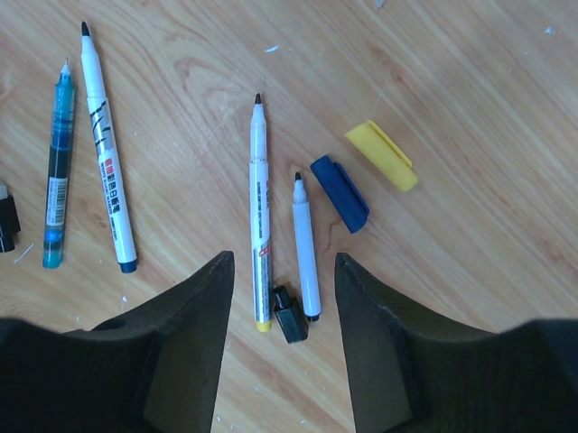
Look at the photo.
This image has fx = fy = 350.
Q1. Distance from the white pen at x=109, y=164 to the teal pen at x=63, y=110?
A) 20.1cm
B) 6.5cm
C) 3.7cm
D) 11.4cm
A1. C) 3.7cm

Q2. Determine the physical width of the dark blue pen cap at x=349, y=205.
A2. 1.4cm.

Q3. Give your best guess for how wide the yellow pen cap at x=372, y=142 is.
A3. 1.4cm.

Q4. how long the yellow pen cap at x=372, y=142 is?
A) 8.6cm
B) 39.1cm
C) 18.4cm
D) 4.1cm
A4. D) 4.1cm

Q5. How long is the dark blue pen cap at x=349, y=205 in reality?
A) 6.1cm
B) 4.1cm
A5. B) 4.1cm

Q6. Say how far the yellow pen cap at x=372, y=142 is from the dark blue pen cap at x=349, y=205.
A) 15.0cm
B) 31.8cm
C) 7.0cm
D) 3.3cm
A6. D) 3.3cm

